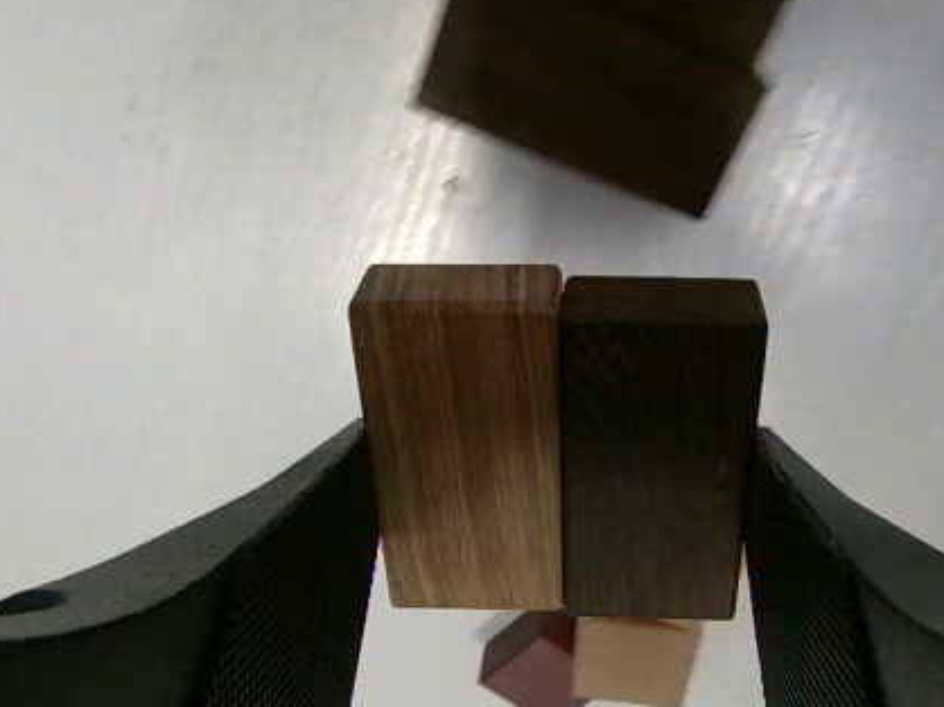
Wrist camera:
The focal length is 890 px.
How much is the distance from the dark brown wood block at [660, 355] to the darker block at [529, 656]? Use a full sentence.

The estimated distance from the darker block at [529, 656] to the dark brown wood block at [660, 355] is 158 mm.

